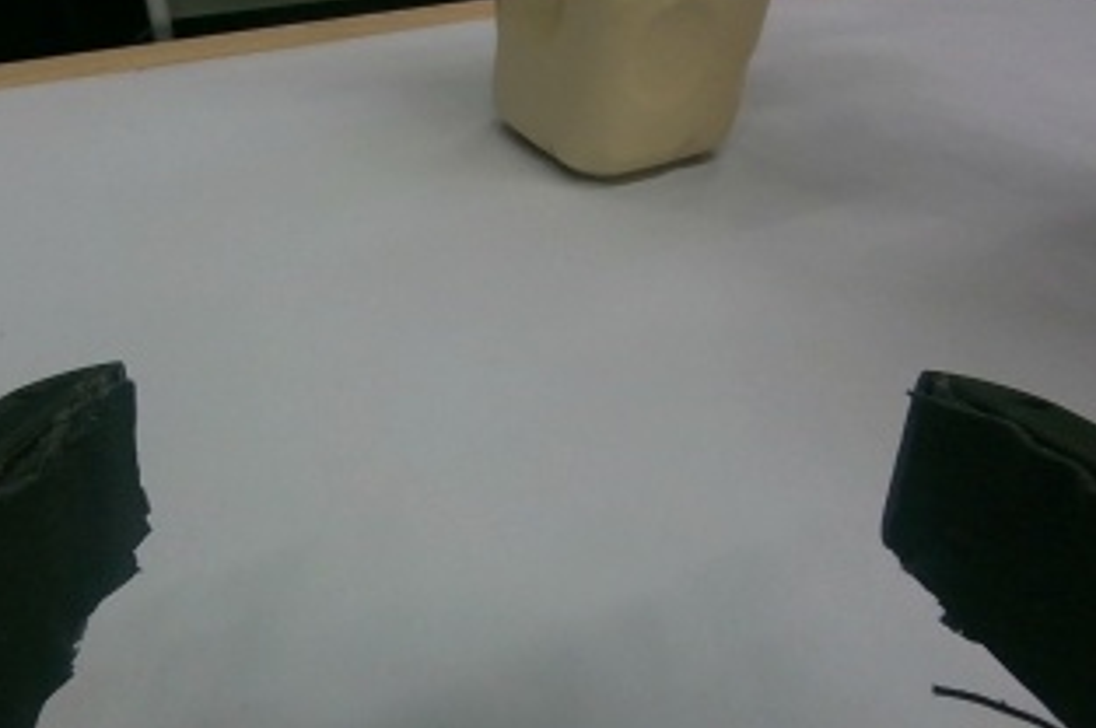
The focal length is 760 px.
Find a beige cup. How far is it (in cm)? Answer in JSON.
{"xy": [628, 54], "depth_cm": 25.9}
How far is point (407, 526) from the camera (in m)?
0.175
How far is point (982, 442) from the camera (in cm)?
7.7
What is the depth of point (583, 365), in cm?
21.8
